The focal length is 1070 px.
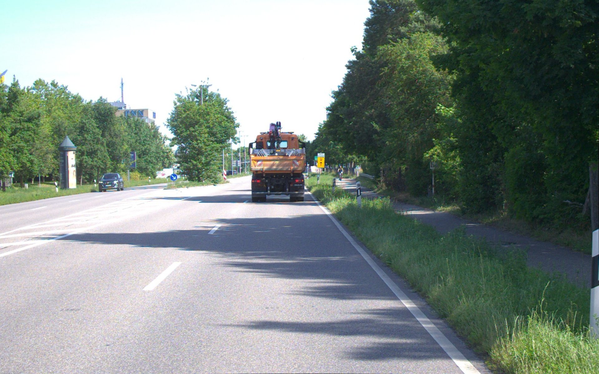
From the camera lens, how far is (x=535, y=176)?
25.1 metres

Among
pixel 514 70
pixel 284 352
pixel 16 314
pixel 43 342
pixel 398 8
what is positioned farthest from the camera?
pixel 398 8

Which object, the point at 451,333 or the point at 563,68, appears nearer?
the point at 451,333

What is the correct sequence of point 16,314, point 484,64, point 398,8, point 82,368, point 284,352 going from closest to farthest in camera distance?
point 82,368 < point 284,352 < point 16,314 < point 484,64 < point 398,8

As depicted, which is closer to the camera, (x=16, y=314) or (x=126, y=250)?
(x=16, y=314)

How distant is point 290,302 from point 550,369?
17.1ft

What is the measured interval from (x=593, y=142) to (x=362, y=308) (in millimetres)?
11484

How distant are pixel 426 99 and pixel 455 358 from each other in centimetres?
3671

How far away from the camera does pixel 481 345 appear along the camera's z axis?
29.1 feet

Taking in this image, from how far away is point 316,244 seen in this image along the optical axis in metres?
21.0

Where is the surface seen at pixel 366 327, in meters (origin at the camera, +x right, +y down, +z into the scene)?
(0.65, 1.36, 10.18)

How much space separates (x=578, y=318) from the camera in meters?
8.53

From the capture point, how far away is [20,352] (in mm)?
8851

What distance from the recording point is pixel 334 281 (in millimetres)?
14200

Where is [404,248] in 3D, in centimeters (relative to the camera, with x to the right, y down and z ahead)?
(166, 101, 1661)

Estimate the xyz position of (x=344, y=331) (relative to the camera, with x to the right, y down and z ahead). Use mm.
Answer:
(431, 1358, 9824)

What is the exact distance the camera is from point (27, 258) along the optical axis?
59.3ft

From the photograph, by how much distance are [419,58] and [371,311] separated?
1376 inches

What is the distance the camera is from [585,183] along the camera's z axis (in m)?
22.9

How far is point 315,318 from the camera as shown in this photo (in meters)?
10.7

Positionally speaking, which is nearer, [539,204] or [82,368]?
[82,368]

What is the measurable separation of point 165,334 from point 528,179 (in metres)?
16.9

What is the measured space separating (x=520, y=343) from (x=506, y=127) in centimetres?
2084
